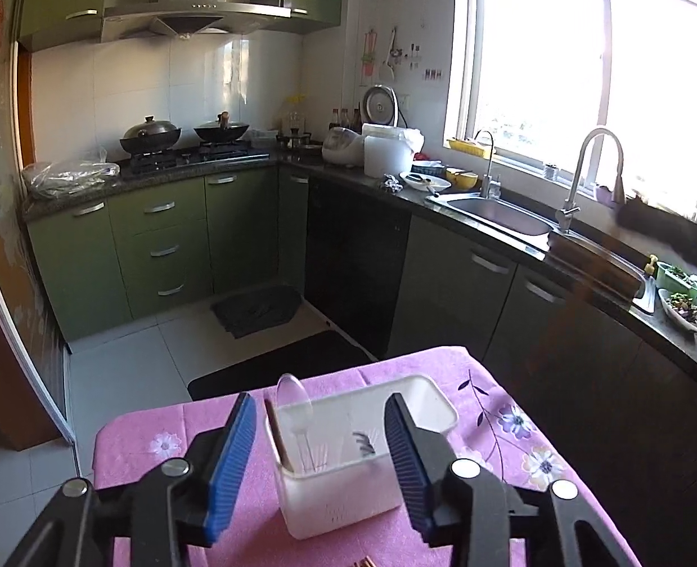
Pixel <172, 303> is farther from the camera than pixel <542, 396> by 78 centimetres.
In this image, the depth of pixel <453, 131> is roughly 154 centimetres.
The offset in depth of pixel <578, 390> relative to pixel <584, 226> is -34 centimetres.
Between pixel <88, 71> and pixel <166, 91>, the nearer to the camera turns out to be pixel <88, 71>.
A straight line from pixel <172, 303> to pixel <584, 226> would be 194 centimetres long.
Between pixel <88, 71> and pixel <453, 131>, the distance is 194 centimetres.
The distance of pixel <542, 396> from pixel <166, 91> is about 224 centimetres.
